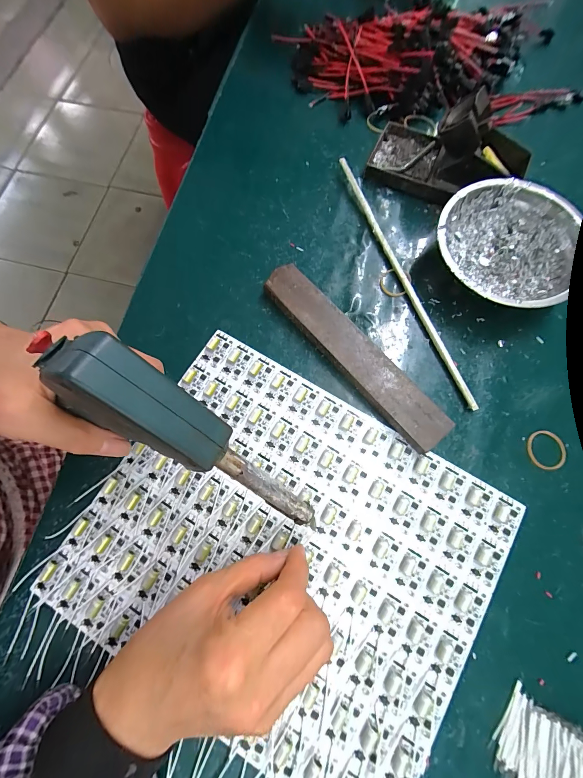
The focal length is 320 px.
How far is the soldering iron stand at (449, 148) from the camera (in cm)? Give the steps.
Edges: (365, 177), (529, 152)
Real span: about 15.4 cm
Span in pixels = sqrt((529 - 365)^2 + (177 - 152)^2) = 166 px
Depth = focal length * real span / span in pixels = 320 * 15.4 / 166 = 29.7 cm
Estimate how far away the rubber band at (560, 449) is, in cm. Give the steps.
Edges: (546, 430), (546, 471)
Real span: about 3.3 cm
Span in pixels = 471 - 430 = 41 px
Depth = focal length * real span / span in pixels = 320 * 3.3 / 41 = 25.8 cm
